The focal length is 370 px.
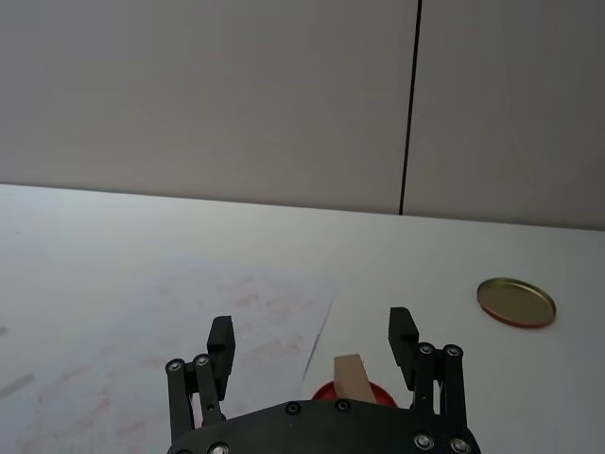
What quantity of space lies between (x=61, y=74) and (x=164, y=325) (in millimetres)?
424

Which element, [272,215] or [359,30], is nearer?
[359,30]

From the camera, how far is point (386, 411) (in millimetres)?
107

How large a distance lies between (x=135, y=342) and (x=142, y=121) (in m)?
0.339

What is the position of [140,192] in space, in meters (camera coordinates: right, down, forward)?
(-0.261, -0.057, 0.604)

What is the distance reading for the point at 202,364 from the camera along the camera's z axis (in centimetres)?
14.8

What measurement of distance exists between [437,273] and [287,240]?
0.177 meters

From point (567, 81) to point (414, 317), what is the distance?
11.51 inches

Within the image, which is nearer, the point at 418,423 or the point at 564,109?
the point at 418,423

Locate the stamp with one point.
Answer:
(354, 378)

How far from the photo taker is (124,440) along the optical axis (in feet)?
0.835

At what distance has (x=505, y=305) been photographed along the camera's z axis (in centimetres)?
34.2

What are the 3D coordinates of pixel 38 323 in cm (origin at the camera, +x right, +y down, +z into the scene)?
(-25.5, 9.3, 35.8)

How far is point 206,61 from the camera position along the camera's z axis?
0.470 metres

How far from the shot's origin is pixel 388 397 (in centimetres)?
27.0

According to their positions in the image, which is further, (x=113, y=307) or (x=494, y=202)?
(x=494, y=202)

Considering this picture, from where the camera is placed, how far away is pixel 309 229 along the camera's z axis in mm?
481

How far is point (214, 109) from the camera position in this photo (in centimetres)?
49.9
